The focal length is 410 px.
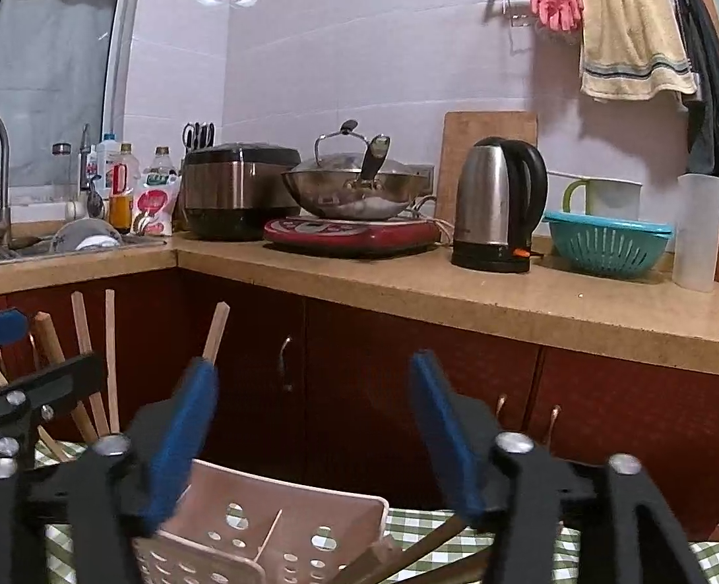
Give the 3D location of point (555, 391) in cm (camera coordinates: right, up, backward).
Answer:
(23.9, -12.3, -44.2)

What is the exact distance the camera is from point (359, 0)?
104.0 centimetres

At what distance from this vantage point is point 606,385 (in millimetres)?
405

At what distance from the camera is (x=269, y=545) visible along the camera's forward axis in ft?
0.716

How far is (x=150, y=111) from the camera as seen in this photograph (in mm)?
1176

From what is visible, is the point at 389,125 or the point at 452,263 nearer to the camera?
the point at 452,263

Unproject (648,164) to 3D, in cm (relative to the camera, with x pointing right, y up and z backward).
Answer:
(69.1, 27.7, -73.7)

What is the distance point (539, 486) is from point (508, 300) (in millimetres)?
432

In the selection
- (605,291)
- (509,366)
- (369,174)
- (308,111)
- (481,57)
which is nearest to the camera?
(509,366)

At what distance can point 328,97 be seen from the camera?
117.2 cm

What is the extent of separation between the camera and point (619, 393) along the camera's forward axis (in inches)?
15.63

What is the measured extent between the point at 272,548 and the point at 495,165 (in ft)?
2.056

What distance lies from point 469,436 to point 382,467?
21.97 inches

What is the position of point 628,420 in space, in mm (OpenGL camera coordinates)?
(329, -158, -393)

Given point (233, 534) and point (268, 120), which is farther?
point (268, 120)

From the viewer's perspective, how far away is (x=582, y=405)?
0.425m

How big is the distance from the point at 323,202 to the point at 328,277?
0.895ft

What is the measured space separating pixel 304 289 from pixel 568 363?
0.387 m

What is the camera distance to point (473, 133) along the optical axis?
0.939m

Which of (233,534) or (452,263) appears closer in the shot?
(233,534)

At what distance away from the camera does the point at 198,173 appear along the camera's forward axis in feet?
2.842

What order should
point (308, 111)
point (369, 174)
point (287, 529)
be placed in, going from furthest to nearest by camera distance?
point (308, 111) > point (369, 174) > point (287, 529)

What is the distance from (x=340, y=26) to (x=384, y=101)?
1.079 ft
